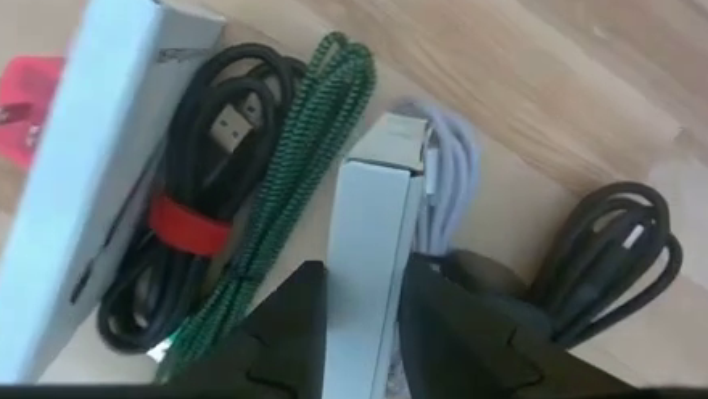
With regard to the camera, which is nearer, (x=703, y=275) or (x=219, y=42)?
(x=219, y=42)

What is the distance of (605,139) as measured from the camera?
203 millimetres

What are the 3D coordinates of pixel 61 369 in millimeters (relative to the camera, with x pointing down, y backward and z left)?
(74, -220, 128)

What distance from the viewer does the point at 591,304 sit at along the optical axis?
0.614 feet

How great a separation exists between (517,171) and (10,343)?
0.572ft

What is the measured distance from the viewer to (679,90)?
200 mm

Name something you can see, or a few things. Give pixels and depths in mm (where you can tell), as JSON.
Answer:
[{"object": "green-and-black braided cable", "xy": [296, 153]}, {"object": "pale cable", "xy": [449, 172]}, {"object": "red tie", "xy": [190, 226]}, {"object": "pink-red cube", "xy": [21, 106], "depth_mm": 155}]

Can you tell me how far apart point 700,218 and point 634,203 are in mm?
41

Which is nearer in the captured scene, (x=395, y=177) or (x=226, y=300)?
(x=395, y=177)

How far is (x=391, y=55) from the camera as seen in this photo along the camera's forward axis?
193mm

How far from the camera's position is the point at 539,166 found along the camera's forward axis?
205mm

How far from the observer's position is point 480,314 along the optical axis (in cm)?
8.2

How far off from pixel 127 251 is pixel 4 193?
6.3 cm

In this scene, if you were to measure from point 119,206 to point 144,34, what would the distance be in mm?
61

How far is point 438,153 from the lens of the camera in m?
0.199

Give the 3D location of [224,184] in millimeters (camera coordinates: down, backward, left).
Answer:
(-5, -182, 46)

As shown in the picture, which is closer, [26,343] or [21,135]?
[26,343]

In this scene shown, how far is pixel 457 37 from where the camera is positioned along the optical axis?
0.631 ft
